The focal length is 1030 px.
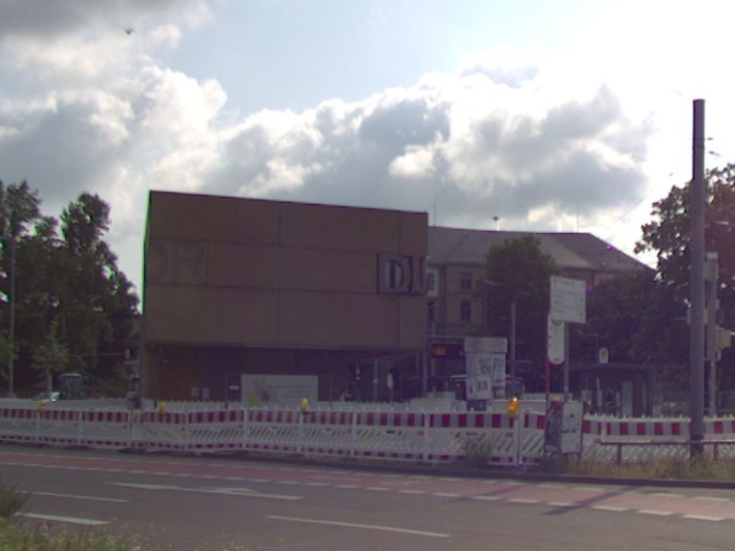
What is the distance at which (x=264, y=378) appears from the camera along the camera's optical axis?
123 feet

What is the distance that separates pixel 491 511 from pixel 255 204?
22.7 meters

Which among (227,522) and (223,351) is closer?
(227,522)

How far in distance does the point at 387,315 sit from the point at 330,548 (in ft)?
81.6

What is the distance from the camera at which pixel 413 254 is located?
35.6 metres

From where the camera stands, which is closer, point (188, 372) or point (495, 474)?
point (495, 474)

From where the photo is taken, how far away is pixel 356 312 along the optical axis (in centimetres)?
3493

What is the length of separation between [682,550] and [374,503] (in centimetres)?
546

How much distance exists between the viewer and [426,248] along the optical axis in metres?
35.7

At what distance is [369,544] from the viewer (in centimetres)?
1043

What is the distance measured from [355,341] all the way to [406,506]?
21044 millimetres

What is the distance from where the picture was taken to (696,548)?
32.0 feet

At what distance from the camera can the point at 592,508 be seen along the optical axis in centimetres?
1300

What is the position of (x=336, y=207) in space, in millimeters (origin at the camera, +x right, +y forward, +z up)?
(-958, 35222, 2169)

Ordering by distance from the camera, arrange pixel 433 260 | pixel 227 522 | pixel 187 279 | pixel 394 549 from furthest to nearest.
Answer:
pixel 433 260 → pixel 187 279 → pixel 227 522 → pixel 394 549

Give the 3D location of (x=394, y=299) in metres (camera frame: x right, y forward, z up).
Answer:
(0.96, 35.30, -0.79)

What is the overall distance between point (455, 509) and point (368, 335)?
21.5 m

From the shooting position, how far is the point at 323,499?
48.7ft

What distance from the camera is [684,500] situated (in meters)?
13.7

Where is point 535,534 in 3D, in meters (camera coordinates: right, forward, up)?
(1.79, 10.87, -2.72)

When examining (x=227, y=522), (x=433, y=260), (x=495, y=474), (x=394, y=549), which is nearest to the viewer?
(x=394, y=549)

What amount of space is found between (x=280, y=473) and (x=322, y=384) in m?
15.1
